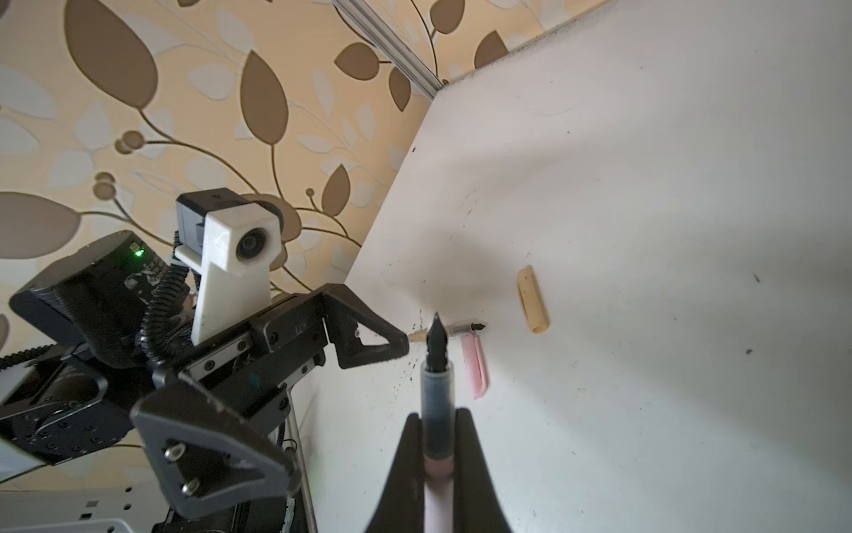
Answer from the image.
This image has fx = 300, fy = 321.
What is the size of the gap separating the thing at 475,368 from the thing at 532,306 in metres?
0.058 meters
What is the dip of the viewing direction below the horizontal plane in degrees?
32°
